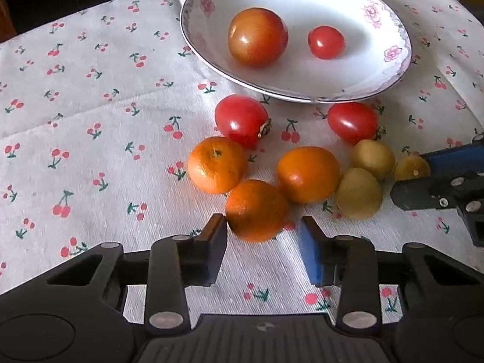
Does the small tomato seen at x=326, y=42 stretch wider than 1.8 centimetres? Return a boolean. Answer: true
